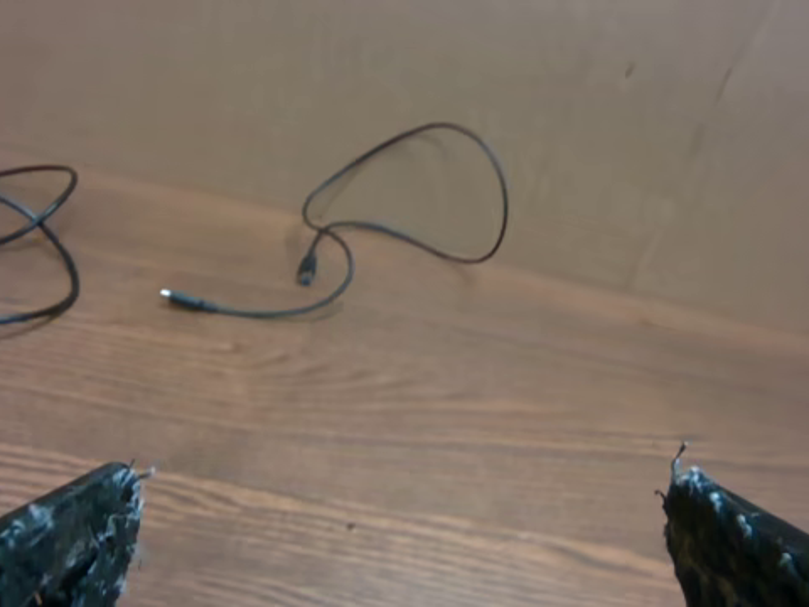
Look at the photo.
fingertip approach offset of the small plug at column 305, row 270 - 39.6 cm
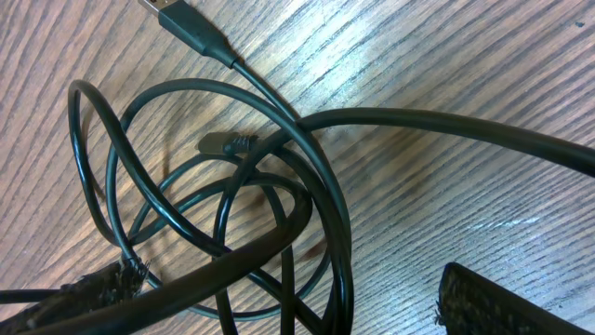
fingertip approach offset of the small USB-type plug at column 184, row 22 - 7.7 cm
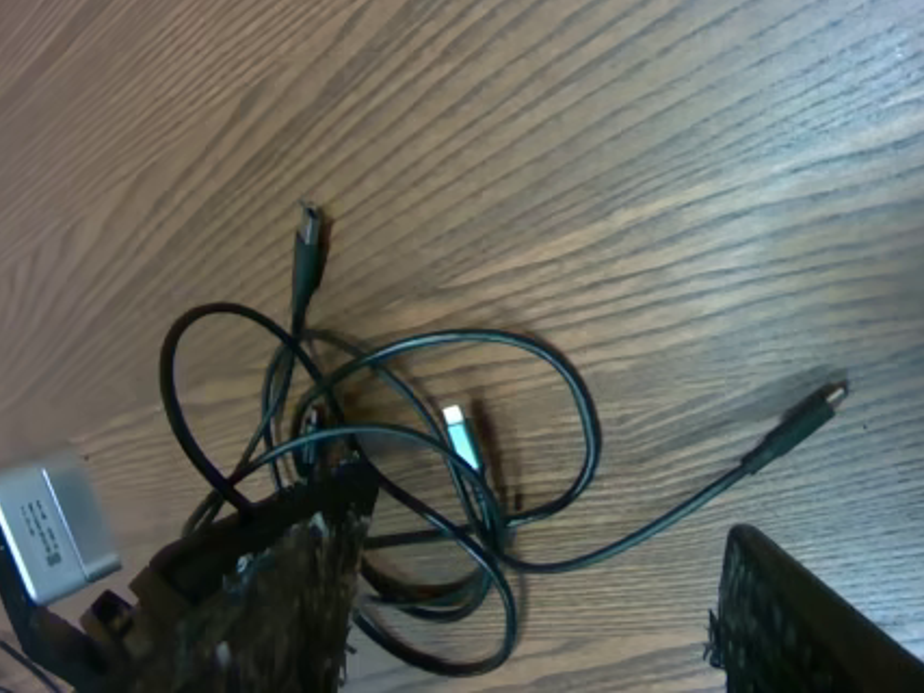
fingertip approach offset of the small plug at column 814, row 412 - 12.6 cm
